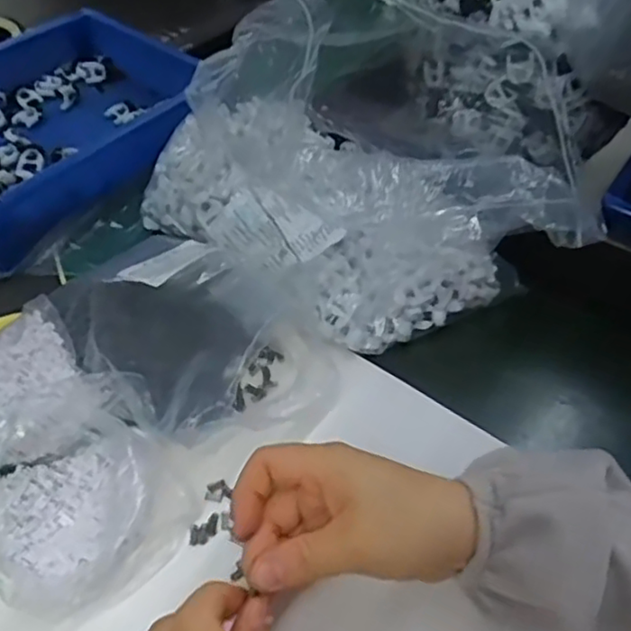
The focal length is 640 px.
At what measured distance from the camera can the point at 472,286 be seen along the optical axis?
505 mm

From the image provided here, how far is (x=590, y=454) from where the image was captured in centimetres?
36.6

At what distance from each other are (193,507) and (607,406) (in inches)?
13.23

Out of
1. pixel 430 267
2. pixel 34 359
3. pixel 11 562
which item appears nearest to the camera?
pixel 11 562

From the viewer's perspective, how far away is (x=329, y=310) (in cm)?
47.1

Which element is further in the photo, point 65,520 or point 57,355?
point 57,355

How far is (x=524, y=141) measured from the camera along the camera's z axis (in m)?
0.536

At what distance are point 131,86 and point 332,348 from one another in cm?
43.7

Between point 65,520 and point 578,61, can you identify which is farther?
point 578,61

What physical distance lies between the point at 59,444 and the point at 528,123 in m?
0.431

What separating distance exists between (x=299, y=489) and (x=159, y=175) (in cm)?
32.9

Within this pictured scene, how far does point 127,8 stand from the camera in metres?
0.964

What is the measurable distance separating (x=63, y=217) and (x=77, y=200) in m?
0.021

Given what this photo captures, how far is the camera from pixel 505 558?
0.300 metres

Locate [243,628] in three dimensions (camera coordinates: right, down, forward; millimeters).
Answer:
(-32, 142, 291)

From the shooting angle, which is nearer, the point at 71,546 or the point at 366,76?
the point at 71,546

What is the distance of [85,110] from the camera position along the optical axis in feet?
2.212

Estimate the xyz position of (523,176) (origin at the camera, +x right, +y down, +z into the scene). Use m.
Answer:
(0.134, -0.090, 0.415)

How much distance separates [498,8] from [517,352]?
11.04 inches

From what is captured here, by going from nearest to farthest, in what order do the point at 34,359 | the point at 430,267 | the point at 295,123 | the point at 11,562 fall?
the point at 11,562, the point at 34,359, the point at 430,267, the point at 295,123

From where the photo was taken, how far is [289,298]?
46.9 centimetres

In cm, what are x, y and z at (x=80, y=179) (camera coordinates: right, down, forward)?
(-21.5, -12.4, 58.9)

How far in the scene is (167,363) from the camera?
0.434m
